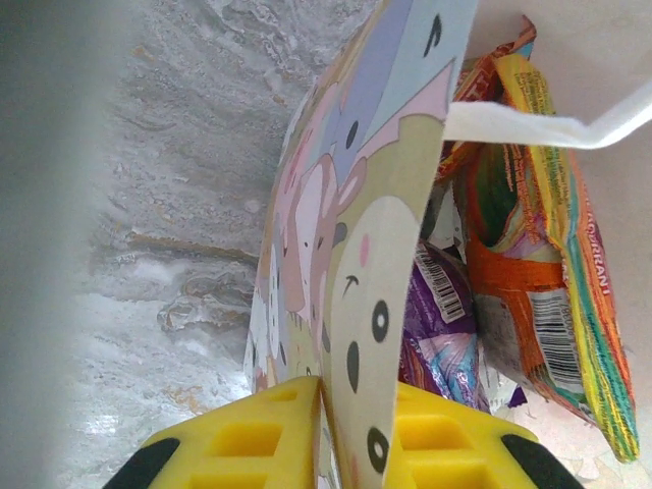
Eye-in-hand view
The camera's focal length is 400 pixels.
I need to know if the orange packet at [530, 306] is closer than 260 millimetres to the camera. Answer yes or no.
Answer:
yes
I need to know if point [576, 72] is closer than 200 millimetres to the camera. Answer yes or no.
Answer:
yes
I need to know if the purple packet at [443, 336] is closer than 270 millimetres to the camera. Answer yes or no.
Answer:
yes
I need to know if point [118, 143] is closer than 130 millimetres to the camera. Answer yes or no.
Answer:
no
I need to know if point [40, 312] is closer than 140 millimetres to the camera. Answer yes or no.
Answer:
no
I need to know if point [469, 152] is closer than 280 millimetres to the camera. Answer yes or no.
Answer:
yes
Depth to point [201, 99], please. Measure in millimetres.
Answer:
approximately 286 millimetres
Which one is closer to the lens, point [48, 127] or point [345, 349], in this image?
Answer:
point [345, 349]
